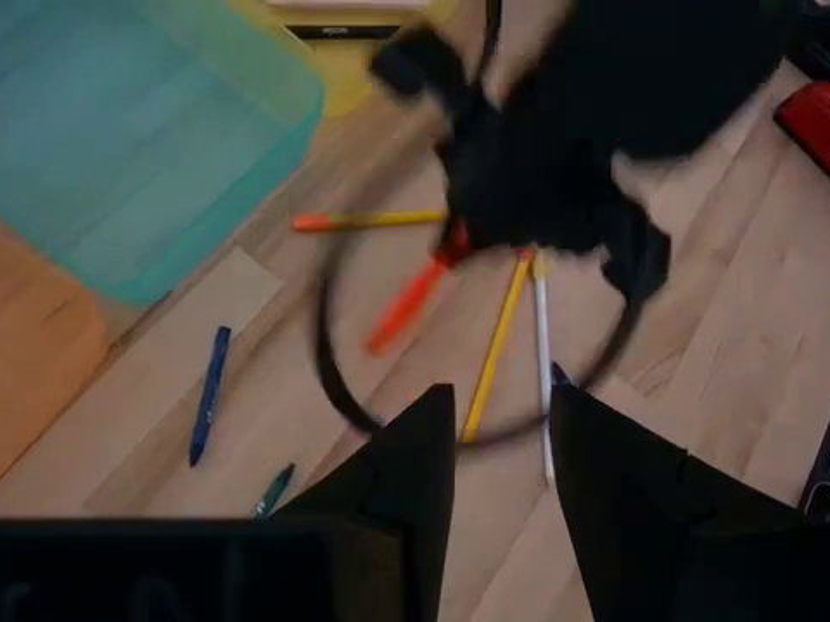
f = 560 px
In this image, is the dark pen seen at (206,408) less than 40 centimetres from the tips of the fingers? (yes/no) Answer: yes
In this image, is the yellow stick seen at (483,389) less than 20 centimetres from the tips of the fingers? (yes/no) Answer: no
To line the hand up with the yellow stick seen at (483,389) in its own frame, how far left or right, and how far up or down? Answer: 0.7 centimetres right and 13.1 centimetres down
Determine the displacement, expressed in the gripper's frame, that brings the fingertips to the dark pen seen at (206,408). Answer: 16.7 centimetres left, 11.6 centimetres down and 20.8 centimetres forward
